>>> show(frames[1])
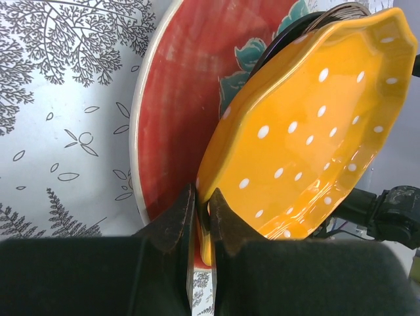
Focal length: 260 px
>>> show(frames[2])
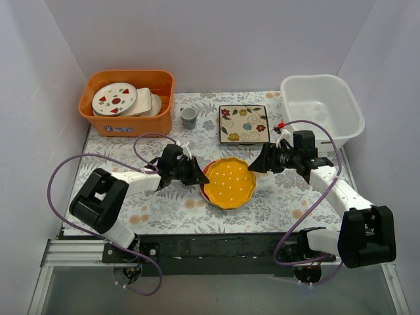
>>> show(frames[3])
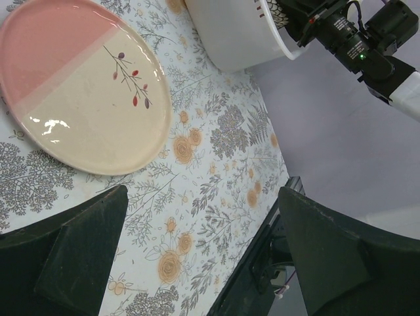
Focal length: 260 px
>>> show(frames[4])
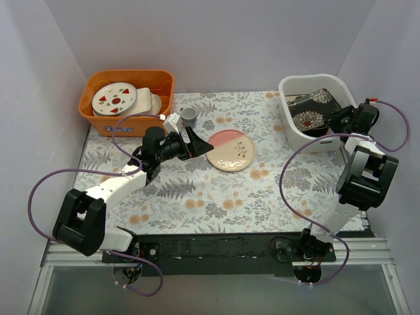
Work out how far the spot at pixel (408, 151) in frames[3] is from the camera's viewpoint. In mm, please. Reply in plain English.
I'd say 609 mm.
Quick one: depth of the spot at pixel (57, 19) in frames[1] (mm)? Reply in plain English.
109 mm, roughly.
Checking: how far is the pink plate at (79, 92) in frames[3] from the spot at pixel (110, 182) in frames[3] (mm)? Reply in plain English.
roughly 107 mm
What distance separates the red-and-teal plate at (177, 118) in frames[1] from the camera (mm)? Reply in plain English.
About 149 mm.
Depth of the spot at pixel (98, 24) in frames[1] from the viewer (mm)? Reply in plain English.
Roughly 122 mm.
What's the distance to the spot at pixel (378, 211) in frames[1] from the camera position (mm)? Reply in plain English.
Somewhere near 412 mm.
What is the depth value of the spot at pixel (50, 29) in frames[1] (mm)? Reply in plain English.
It's 109 mm away.
